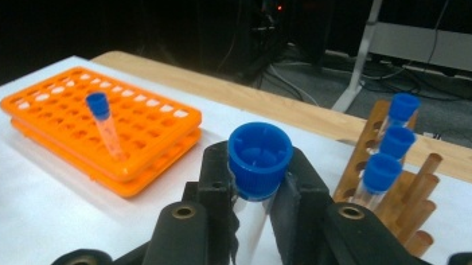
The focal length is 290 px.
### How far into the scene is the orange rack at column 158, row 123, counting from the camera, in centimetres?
32.0 centimetres

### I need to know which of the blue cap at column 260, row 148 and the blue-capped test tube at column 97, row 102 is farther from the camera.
the blue-capped test tube

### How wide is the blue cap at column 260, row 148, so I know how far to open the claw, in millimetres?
16 millimetres

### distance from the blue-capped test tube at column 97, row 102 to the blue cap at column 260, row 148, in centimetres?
18.5 centimetres

